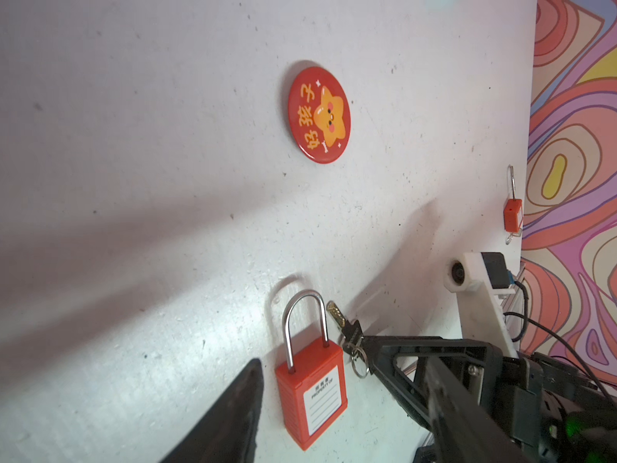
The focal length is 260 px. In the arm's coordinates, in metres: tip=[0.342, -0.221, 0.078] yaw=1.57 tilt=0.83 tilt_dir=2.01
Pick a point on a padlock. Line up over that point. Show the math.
Padlock: at (312, 389)
Going straight down, the gripper lands at: (254, 314)
Gap right in the picture: about 0.024 m
Gap up in the picture: about -0.045 m
Picture right, in the arm's axes = (cos(yaw), sin(yaw)) = (cos(1.57), sin(1.57)) = (0.001, 1.000)
Picture up, in the arm's axes = (-sin(yaw), cos(yaw)) = (-1.000, 0.001)
Move = gap right * picture right + gap up * picture up = 0.024 * (0.001, 1.000) + (-0.045) * (-1.000, 0.001) = (0.045, 0.024) m
New position = tip + move = (0.342, -0.221) + (0.045, 0.024) = (0.387, -0.197) m
Length of the move = sqrt(0.045^2 + 0.024^2) = 0.051 m
Lined up already (within 0.02 m)? 0.051 >= 0.02, so no
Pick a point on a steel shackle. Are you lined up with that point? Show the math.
Steel shackle: at (304, 293)
Going straight down, the gripper lands at: (254, 314)
Gap right in the picture: about 0.026 m
Gap up in the picture: about 0.007 m
Picture right, in the arm's axes = (cos(yaw), sin(yaw)) = (cos(1.57), sin(1.57)) = (0.001, 1.000)
Picture up, in the arm's axes = (-sin(yaw), cos(yaw)) = (-1.000, 0.001)
Move = gap right * picture right + gap up * picture up = 0.026 * (0.001, 1.000) + 0.007 * (-1.000, 0.001) = (-0.007, 0.026) m
New position = tip + move = (0.342, -0.221) + (-0.007, 0.026) = (0.335, -0.195) m
Length of the move = sqrt((-0.007)^2 + 0.026^2) = 0.027 m
Lined up (within 0.02 m)? 0.027 >= 0.02, so no
